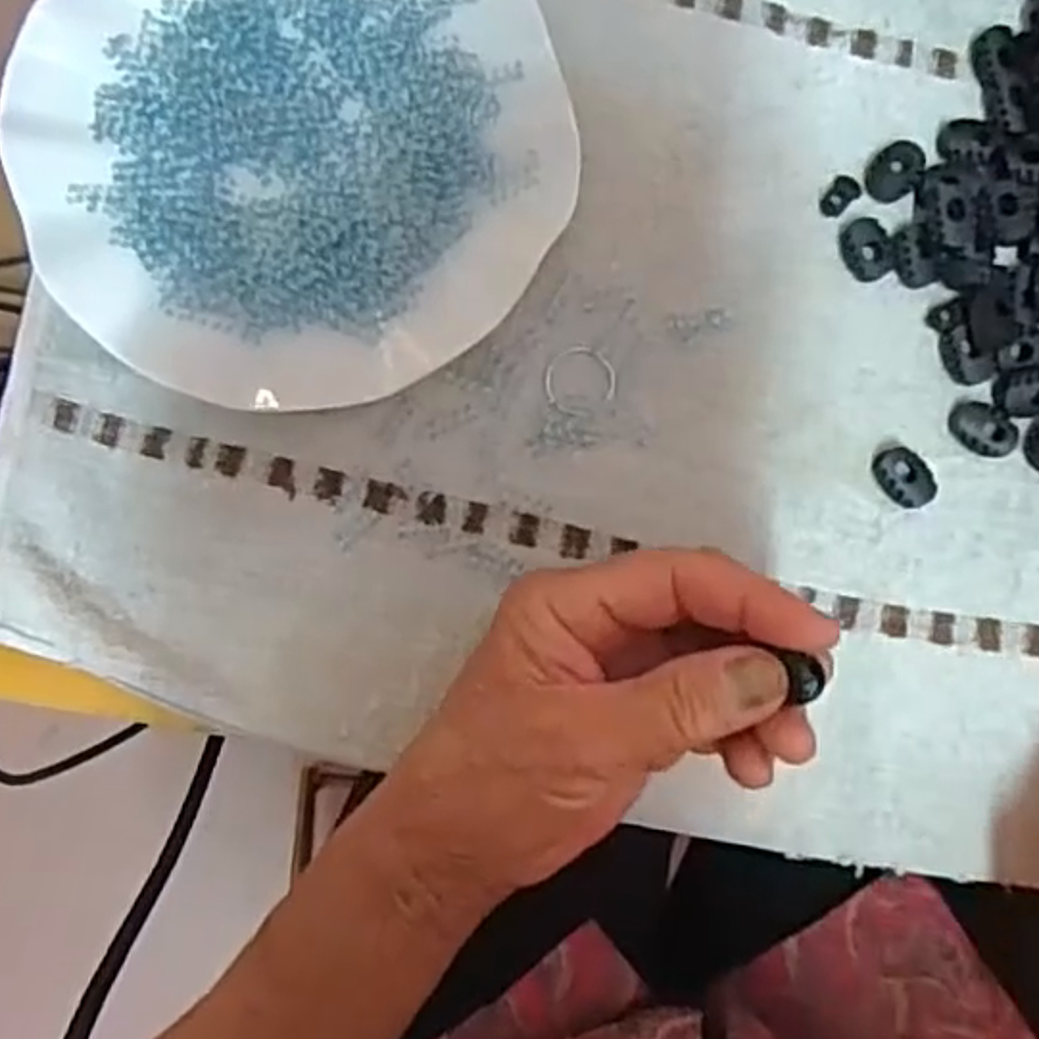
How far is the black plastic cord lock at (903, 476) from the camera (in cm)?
37.3
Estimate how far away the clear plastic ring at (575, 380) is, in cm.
37.4
